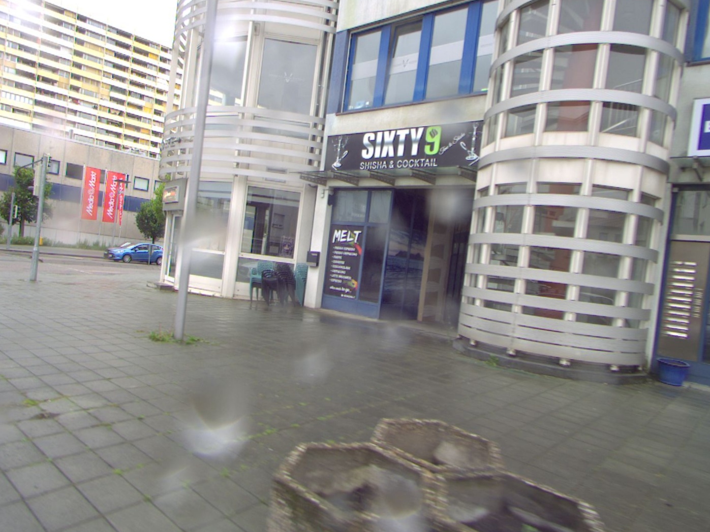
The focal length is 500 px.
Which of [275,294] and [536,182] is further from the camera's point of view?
[275,294]

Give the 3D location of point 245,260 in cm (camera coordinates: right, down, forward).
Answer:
(-309, -16, 1393)

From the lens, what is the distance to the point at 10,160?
1938 inches

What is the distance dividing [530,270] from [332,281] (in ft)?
20.9

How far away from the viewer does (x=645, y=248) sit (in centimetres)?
749

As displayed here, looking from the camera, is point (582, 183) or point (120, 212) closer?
point (582, 183)

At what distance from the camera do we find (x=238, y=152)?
13456 millimetres

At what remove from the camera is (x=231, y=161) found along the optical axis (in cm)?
1340

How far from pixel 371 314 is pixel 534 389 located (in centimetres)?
590

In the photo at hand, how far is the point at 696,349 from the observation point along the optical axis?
813 cm

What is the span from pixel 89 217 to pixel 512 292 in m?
49.4

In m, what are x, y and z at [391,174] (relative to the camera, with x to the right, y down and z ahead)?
(0.82, -2.05, 11.73)

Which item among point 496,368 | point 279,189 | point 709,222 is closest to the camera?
point 496,368

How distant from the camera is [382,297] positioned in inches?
473

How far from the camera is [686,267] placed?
8299mm

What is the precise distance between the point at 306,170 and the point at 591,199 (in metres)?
8.01

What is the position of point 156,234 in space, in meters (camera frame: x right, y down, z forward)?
(-22.13, -3.42, 54.84)

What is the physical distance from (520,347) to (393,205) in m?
5.38

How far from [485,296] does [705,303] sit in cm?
339

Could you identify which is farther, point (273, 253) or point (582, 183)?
point (273, 253)

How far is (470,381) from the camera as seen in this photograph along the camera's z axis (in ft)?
20.9

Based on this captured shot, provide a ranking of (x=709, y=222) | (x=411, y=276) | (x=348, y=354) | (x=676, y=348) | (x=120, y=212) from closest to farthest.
1. (x=348, y=354)
2. (x=676, y=348)
3. (x=709, y=222)
4. (x=411, y=276)
5. (x=120, y=212)

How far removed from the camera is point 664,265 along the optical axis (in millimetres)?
8404
